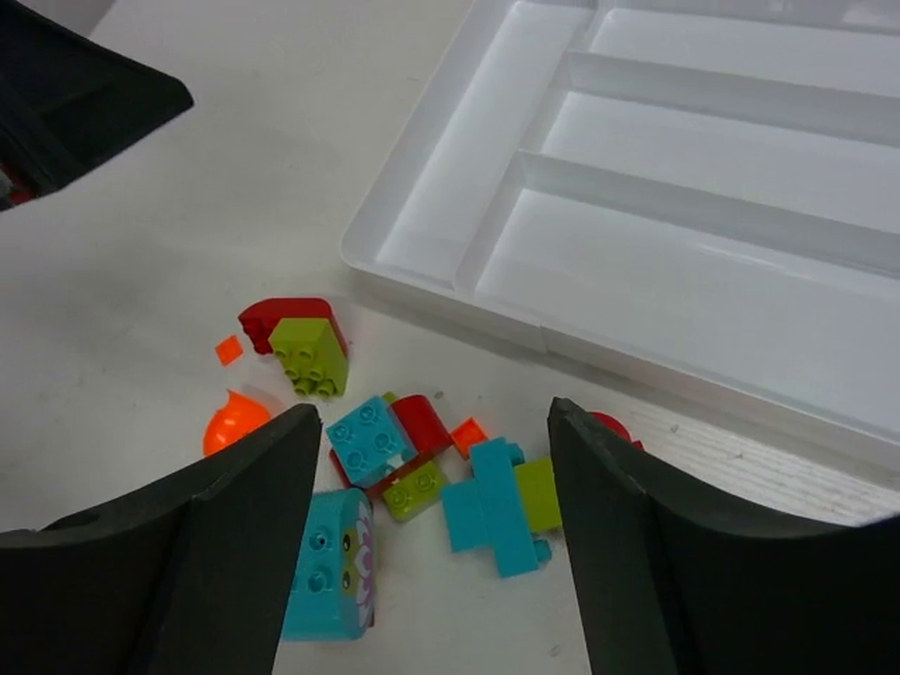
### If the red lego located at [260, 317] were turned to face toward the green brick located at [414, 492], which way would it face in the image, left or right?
right

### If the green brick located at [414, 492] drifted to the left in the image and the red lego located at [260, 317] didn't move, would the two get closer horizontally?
yes

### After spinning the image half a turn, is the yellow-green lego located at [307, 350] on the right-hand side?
yes

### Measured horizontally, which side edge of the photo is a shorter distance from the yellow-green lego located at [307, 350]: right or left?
left

